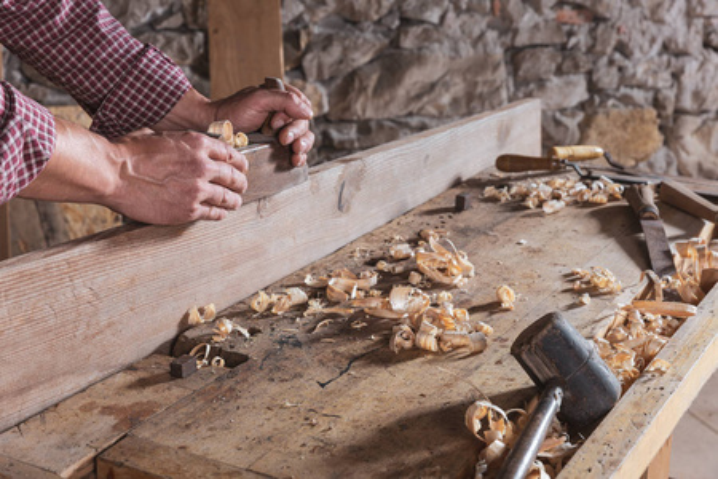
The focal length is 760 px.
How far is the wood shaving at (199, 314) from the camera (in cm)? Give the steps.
Opposite edges: (185, 319), (216, 309)
Actual span ≈ 5.4 cm
Span in the image = √((216 − 185)² + (319 − 309)²) = 33 px
Distance from the camera = focal length × actual span / span in the image = 760 × 5.4 / 33 = 124.4 cm
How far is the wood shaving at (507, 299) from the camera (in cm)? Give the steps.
Opposite edges: (505, 284), (505, 310)
Actual span ≈ 4.5 cm
Span in the image = 310 − 284 = 26 px
Distance from the camera = focal length × actual span / span in the image = 760 × 4.5 / 26 = 131.5 cm
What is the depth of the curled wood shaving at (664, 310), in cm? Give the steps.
Opposite edges: (631, 304), (696, 312)
Actual span ≈ 11.0 cm
Span in the image = √((696 − 631)² + (312 − 304)²) = 65 px
Distance from the camera = focal length × actual span / span in the image = 760 × 11.0 / 65 = 128.6 cm
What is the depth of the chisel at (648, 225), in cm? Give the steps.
Opposite edges: (635, 184), (666, 275)
Actual span ≈ 20.6 cm
Span in the image = √((666 − 635)² + (275 − 184)²) = 96 px
Distance from the camera = focal length × actual span / span in the image = 760 × 20.6 / 96 = 163.1 cm
